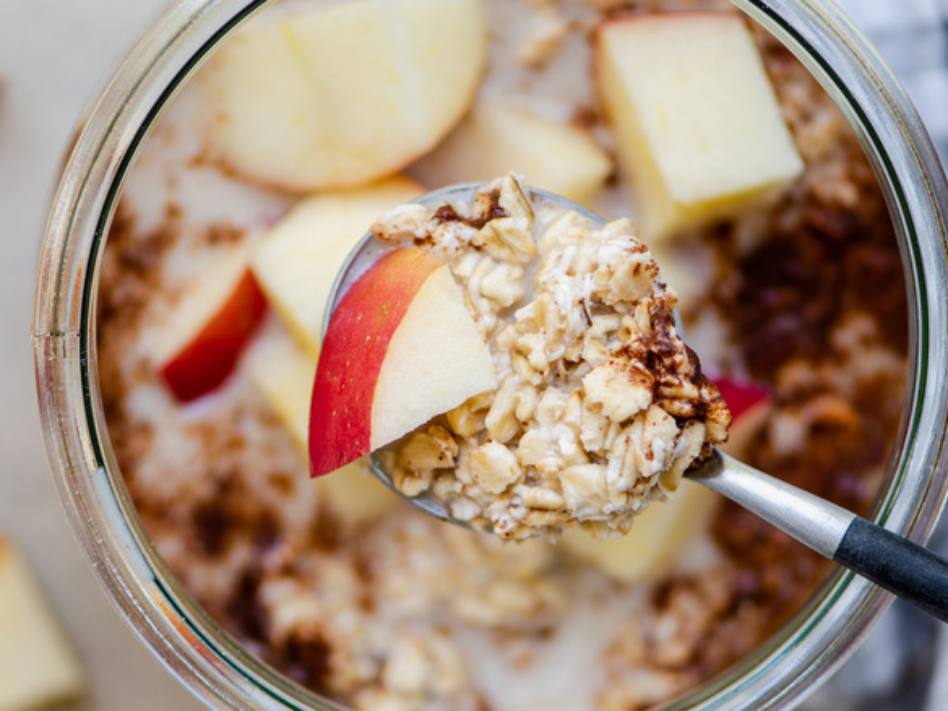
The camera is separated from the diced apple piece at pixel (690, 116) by 0.208 m.
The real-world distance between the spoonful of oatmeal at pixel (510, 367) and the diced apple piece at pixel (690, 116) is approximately 0.046 m.
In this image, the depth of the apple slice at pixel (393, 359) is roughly 0.182 m.
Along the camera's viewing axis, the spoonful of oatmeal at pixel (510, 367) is 0.182 m out.
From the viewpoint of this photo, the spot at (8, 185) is 0.230 m away.
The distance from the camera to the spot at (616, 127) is 0.215 m.
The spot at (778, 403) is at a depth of 0.224 m.
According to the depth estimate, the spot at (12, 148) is 0.230 m from the camera.
